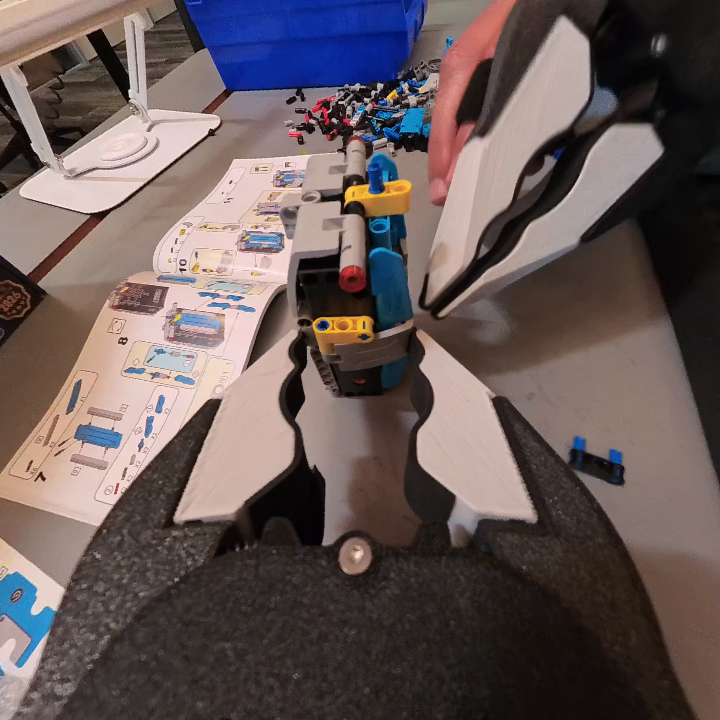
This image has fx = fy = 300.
- The point at (67, 301) to the point at (446, 416), how far in metres? Format: JSON
- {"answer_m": 0.334}
- I need the actual distance from the point at (680, 157) to the point at (59, 69), not the on-screen one. I need it in metres. Format: JSON
- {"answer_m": 4.318}
- Relative to the camera, is the point at (474, 210) farther off than the point at (67, 301)? Format: JSON
- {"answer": false}
- What depth does the camera see the point at (446, 416) at in metres? Format: JSON
- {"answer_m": 0.086}
- quick q: the point at (578, 198) under 0.3 m from the cam? Format: JSON
- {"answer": true}
- I'd like to know the distance between the point at (474, 210) and the point at (578, 198). I need it in metres. Format: JSON
- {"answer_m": 0.042}
- In terms of distance from the camera, does the point at (680, 157) exceed the point at (616, 494)? Format: JSON
- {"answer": false}
